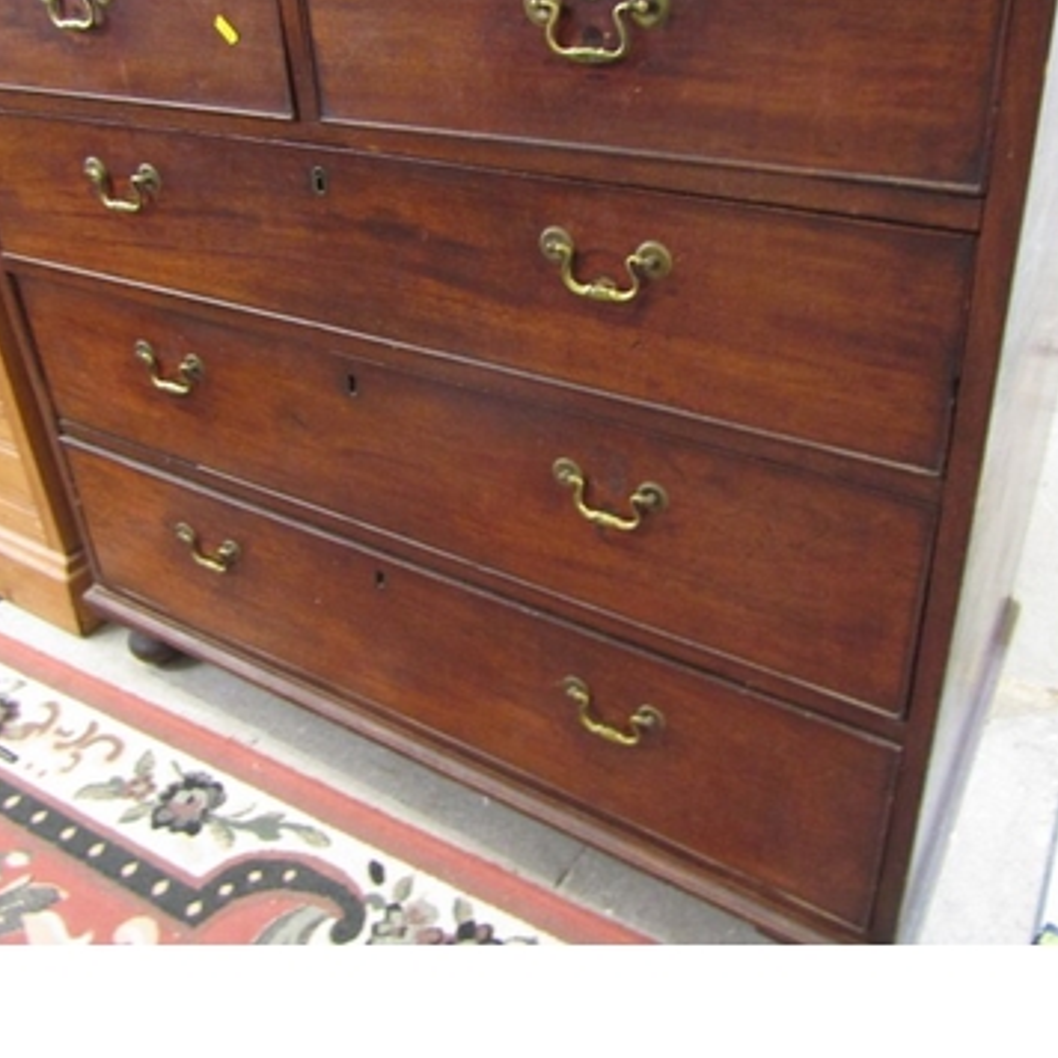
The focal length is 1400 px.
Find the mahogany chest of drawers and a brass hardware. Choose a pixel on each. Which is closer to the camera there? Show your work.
Mahogany chest of drawers: pixel (563, 313), depth ≈ 110.1 cm
Brass hardware: pixel (622, 13), depth ≈ 96.3 cm
Depths: 96.3 < 110.1
Closer to the camera: brass hardware
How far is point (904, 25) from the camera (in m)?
0.888
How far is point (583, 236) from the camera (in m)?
1.065
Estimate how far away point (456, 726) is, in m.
1.406
